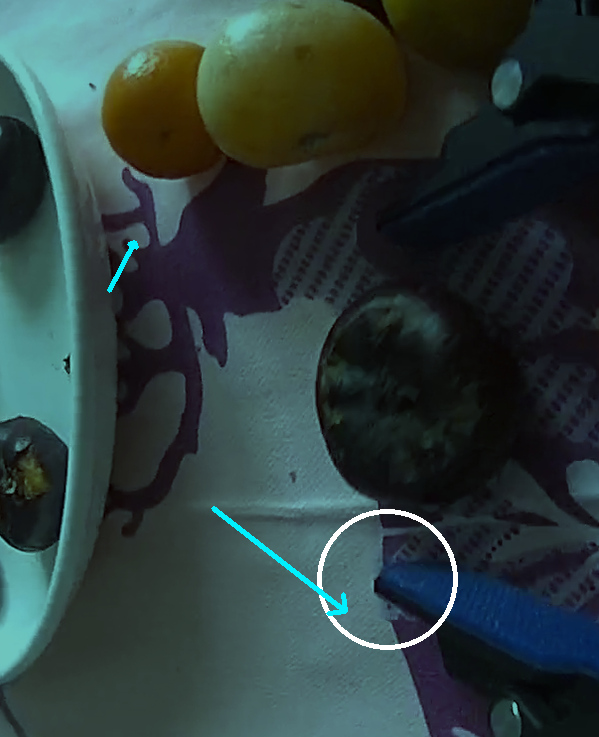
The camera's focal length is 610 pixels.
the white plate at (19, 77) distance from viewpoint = 0.144 m
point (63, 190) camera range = 0.134 m
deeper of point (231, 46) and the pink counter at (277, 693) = the pink counter at (277, 693)
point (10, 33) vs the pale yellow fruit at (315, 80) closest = the pale yellow fruit at (315, 80)
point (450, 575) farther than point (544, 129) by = 0.037 m
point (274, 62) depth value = 0.102 m
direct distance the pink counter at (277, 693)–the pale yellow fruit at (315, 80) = 0.147 m
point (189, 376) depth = 0.161 m
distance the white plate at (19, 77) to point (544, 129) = 0.139 m
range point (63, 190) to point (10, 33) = 0.144 m
